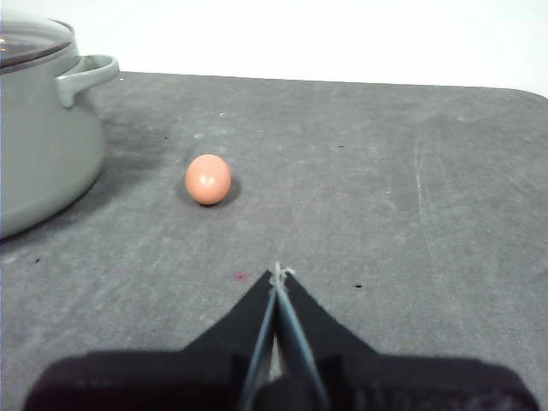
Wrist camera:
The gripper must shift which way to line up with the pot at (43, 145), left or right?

left

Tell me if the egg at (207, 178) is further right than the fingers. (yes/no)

No.

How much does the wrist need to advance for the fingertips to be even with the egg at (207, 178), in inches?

8.7

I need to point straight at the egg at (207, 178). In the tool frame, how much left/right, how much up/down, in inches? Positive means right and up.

-2.6, -1.3

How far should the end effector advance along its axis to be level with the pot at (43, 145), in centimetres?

17.6

